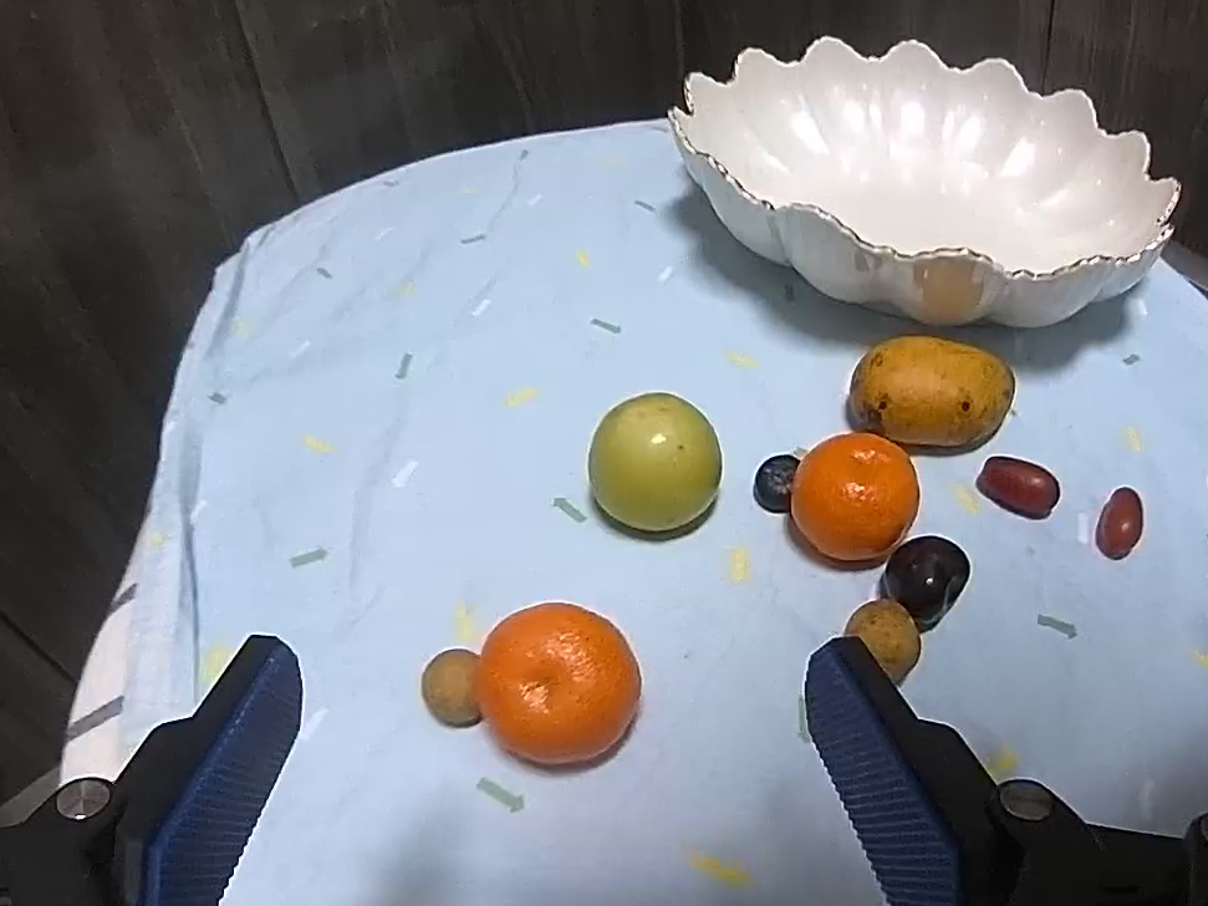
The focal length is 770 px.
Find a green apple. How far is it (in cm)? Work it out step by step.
Position in the image: (655, 462)
Endpoints: (655, 392), (655, 537)
Size in the image = 537 - 392 = 145 px
Real size ~ 5.0 cm
Depth = focal length * real size / size in the image = 770 * 5.0 / 145 = 26.6 cm
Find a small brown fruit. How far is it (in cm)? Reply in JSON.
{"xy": [452, 686], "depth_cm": 22.5}
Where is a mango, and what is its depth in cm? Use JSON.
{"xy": [931, 390], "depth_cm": 26.7}
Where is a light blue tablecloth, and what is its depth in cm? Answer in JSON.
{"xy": [437, 344], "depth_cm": 37.0}
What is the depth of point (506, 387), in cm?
34.1
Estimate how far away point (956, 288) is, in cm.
27.3
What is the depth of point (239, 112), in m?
0.483
